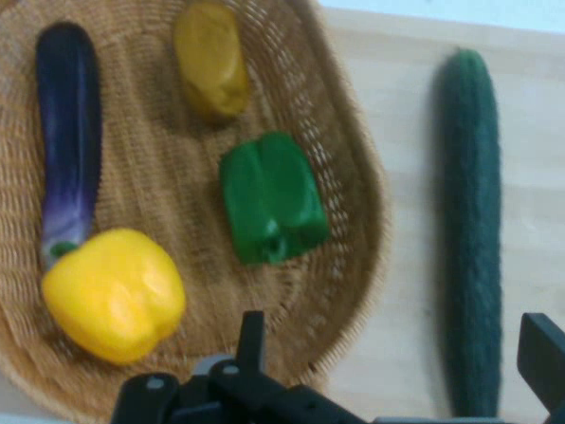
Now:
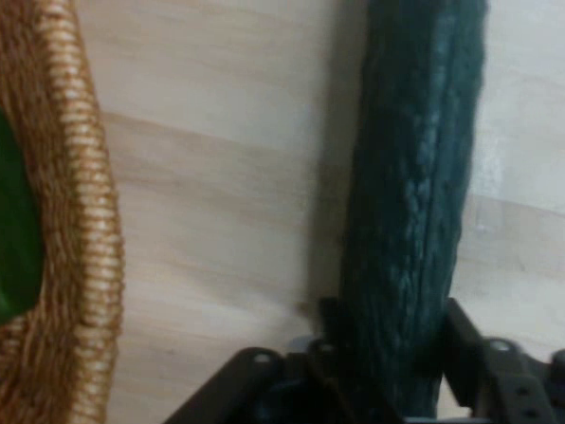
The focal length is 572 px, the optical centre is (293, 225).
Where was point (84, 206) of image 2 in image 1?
[374, 170]
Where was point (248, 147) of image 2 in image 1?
[402, 172]
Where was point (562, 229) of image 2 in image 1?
[564, 198]
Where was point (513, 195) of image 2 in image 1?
[536, 184]
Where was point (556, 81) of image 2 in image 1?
[547, 130]
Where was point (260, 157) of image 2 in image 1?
[408, 176]
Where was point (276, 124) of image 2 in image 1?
[414, 160]
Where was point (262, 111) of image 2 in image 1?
[406, 155]
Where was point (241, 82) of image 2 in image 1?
[395, 143]
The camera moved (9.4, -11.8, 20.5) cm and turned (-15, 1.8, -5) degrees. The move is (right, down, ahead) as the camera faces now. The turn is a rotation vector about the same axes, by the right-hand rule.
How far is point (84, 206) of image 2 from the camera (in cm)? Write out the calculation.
In image 1: (374, 170)
Lens distortion: small
With the camera's turn undone = (374, 170) rotated by (15, -1.8, 5) degrees = (372, 19)
Shift in x = 372 − 84 = 288 px
Pixels from centre = 372 − 293 = 79 px
Depth = (focal length × move right − pixels from centre × move ahead) / shift = (572 × 9.4 − 79 × 20.5) / 288 = (5376.8 − 1619.5) / 288 = 3757.3 / 288 = 13.0 cm
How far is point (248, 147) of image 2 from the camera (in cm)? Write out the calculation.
In image 1: (402, 172)
Lens distortion: small
With the camera's turn undone = (402, 172) rotated by (15, -1.8, 5) degrees = (400, 24)
Shift in x = 400 − 248 = 152 px
Pixels from centre = 400 − 293 = 107 px
Depth = (focal length × move right − pixels from centre × move ahead) / shift = (572 × 9.4 − 107 × 20.5) / 152 = (5376.8 − 2193.5) / 152 = 3183.3 / 152 = 20.9 cm
